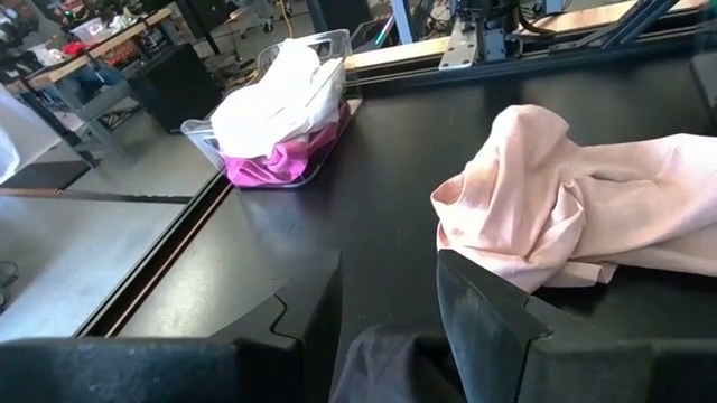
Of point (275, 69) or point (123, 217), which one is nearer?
point (275, 69)

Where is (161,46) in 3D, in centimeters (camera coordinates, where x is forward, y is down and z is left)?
(351.8, -154.9, 195.0)

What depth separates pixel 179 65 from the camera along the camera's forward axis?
3.326 metres

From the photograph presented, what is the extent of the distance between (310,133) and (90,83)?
355.3 centimetres

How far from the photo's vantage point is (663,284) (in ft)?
0.799

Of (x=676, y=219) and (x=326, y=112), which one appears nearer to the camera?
(x=676, y=219)

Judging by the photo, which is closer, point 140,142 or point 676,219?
point 676,219

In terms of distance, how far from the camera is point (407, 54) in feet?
2.238

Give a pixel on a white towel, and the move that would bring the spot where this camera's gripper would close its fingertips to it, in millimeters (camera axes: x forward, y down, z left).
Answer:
[275,95], offset (334, -152, 115)

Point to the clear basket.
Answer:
(325, 47)

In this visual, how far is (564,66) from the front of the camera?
0.471m

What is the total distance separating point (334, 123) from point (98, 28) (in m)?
3.827

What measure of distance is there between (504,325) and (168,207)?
2669mm

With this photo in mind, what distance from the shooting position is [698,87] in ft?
1.194

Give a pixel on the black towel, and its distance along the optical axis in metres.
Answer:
(392,364), 0.203 metres

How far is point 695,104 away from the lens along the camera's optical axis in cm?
35.0

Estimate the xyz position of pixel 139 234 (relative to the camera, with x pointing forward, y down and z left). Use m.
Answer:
(2.263, 0.188, 1.392)

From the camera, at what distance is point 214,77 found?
3.744 metres

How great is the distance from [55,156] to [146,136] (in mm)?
1144

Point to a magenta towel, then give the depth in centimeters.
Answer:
(280, 166), 46.7 centimeters

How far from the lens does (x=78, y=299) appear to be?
1.980 meters
